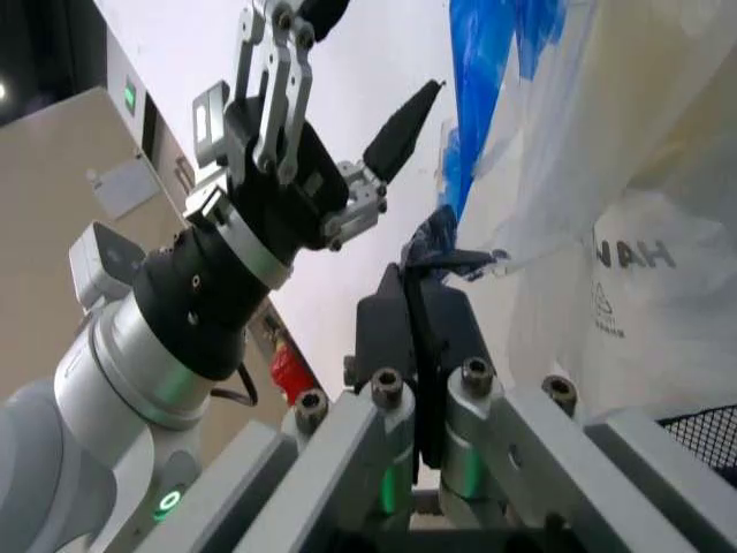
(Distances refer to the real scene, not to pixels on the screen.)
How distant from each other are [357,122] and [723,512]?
1.760 ft

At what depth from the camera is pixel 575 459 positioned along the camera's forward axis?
0.063 meters

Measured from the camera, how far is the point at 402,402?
88 millimetres

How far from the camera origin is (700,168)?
0.282 meters

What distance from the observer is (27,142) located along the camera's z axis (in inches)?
74.20

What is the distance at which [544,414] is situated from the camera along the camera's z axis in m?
0.072

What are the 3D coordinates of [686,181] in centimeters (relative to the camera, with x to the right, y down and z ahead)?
(24.9, -5.5, 28.3)

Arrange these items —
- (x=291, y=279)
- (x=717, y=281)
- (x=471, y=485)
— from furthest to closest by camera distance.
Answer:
(x=291, y=279), (x=717, y=281), (x=471, y=485)

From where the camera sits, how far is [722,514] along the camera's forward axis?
55 millimetres

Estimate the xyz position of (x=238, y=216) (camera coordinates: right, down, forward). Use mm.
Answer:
(-64, -24, 192)

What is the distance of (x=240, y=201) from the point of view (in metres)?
0.190

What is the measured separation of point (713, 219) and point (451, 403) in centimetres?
32.2

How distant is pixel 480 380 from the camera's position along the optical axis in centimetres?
8.7

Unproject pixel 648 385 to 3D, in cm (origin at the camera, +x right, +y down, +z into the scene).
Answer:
(24.6, 7.0, 31.7)

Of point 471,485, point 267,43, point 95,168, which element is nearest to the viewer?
point 471,485

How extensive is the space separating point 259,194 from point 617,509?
17.3cm

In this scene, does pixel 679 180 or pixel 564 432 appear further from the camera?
pixel 679 180

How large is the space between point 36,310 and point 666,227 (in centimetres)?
226.0

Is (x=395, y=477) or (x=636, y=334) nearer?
(x=395, y=477)

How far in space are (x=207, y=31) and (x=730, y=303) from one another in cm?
76.9

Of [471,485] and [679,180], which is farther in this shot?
[679,180]

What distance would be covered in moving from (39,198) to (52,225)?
0.119m

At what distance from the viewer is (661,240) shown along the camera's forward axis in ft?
0.938
